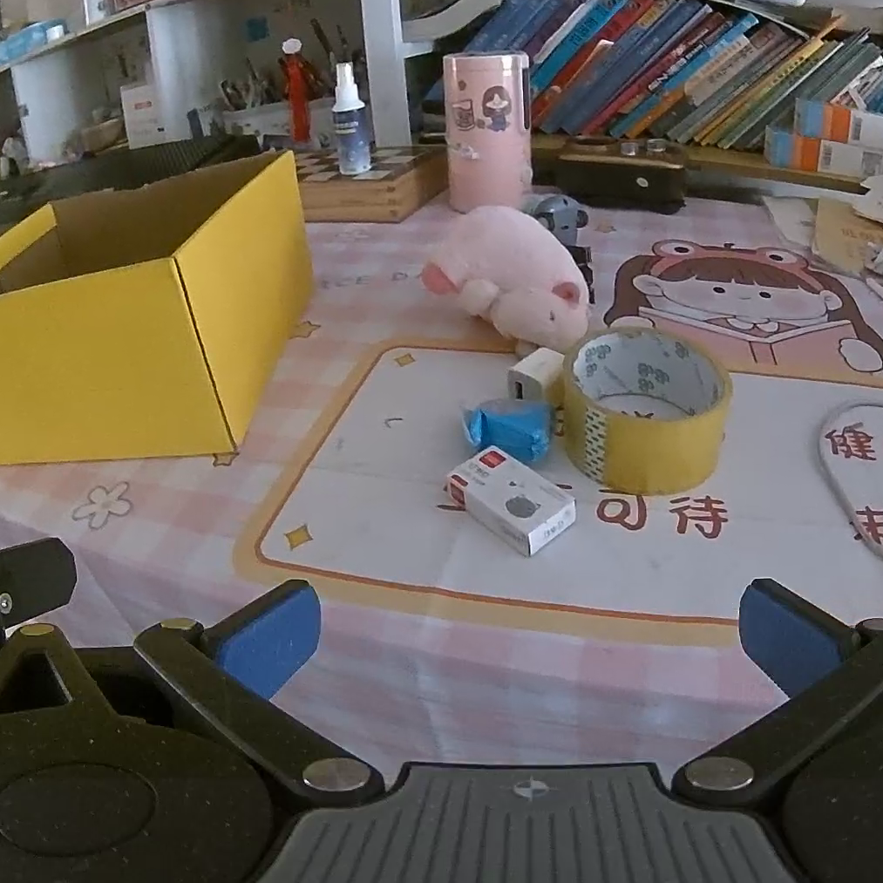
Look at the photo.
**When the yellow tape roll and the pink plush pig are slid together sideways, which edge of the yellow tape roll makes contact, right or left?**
left

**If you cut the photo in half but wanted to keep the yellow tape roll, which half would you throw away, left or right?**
left

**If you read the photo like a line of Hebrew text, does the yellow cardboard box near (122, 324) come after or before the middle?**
after

